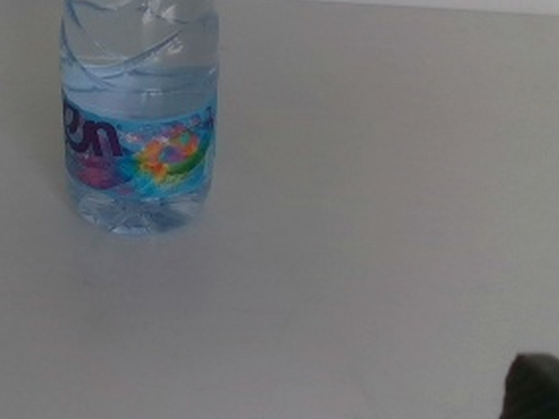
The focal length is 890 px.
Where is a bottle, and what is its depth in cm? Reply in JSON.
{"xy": [139, 14], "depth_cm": 33.5}
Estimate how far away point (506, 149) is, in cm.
47.0
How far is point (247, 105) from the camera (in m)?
0.502
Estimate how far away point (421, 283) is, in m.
0.370
